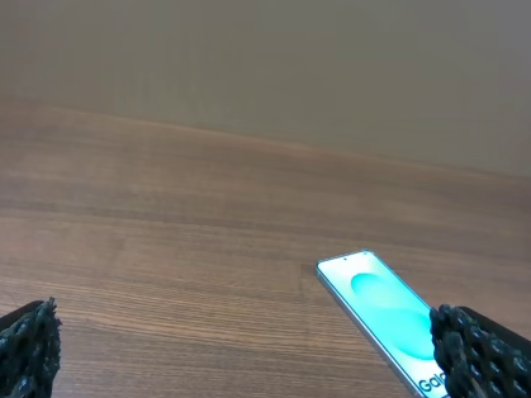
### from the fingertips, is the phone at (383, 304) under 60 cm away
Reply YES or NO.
YES.

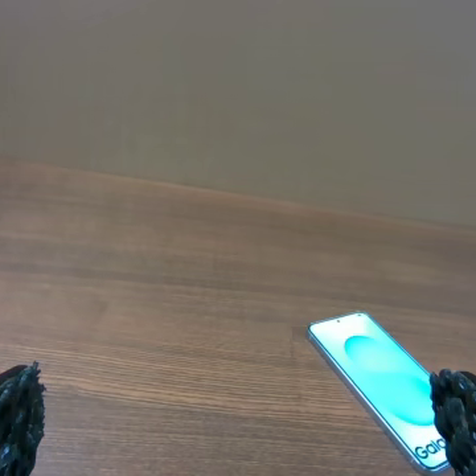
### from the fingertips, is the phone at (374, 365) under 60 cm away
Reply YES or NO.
YES.

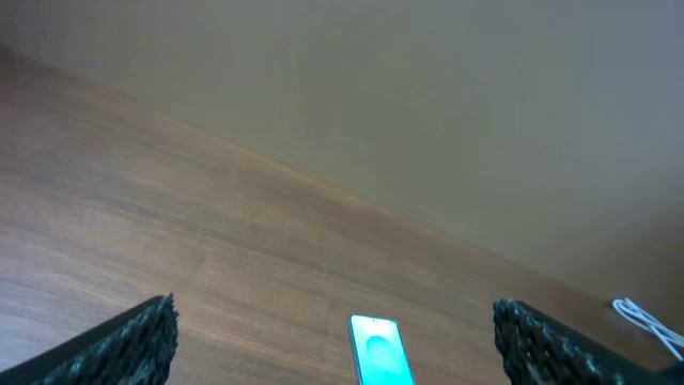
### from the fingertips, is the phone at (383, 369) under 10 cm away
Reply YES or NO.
NO.

